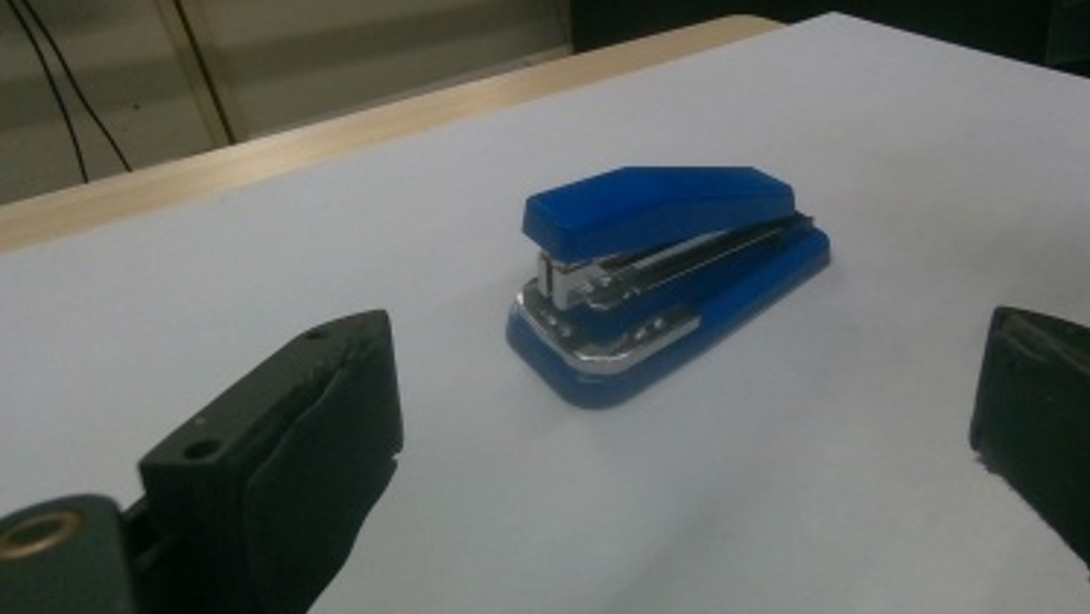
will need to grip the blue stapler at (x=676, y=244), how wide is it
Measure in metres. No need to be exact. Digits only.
0.07
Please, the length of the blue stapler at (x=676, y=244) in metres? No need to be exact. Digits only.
0.11
